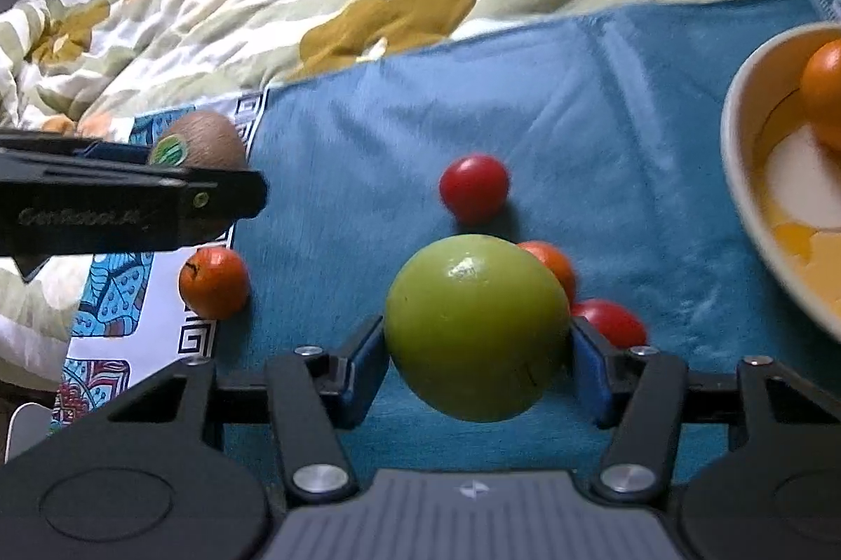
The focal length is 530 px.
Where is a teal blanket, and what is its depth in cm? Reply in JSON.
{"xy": [604, 106], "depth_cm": 27.4}
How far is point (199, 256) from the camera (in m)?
0.243
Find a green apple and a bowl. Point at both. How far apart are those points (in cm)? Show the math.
Green apple: pixel (474, 325), depth ≈ 11.7 cm
Bowl: pixel (741, 137), depth ≈ 20.8 cm
Gap across the image ≈ 13.1 cm
Depth gap = 20.8 - 11.7 = 9.1 cm
Total distance = √(gap across the image² + depth gap²) = √(13.1² + 9.1²) = 16.0 cm
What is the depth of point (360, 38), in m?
0.685
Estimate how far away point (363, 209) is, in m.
0.272
